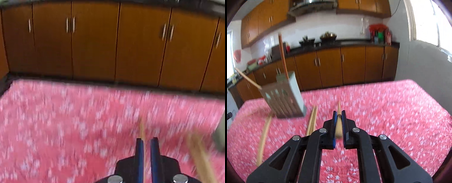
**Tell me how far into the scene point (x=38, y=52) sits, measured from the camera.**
1.539 m

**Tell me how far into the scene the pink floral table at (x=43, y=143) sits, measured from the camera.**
0.279 m

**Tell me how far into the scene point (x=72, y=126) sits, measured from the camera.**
0.314 m

